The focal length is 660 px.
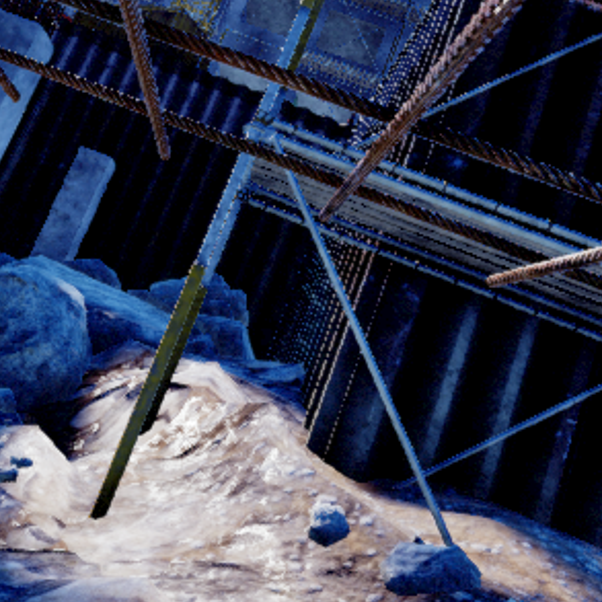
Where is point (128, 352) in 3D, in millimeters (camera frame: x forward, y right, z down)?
(7318, -1959, 549)

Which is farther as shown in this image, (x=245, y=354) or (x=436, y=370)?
(x=245, y=354)

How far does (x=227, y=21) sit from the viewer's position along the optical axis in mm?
30476

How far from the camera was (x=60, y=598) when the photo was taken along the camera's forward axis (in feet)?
8.49

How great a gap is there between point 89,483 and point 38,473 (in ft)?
1.62

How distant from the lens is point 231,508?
4123 mm

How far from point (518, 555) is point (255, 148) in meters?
3.71

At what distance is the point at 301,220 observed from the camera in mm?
5842

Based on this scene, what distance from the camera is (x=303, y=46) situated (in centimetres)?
595

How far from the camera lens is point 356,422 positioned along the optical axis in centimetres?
599

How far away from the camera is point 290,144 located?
434 centimetres

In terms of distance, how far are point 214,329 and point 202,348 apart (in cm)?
70

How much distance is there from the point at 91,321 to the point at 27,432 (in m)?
3.19

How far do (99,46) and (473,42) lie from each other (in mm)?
14981

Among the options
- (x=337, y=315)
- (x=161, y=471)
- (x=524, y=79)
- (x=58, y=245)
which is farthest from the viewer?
(x=58, y=245)

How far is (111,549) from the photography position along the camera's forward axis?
362 cm

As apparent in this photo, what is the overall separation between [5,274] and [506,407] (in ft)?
15.9

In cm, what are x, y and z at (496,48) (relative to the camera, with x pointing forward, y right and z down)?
(635, 183, -244)

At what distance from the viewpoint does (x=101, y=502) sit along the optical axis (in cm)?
401

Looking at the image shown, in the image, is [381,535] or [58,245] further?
[58,245]

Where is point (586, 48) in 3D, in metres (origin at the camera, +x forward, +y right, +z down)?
(6.60, 2.73, -2.50)

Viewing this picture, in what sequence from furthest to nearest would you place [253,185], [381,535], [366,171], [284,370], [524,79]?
[284,370] → [524,79] → [253,185] → [381,535] → [366,171]

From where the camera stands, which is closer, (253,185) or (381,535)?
(381,535)
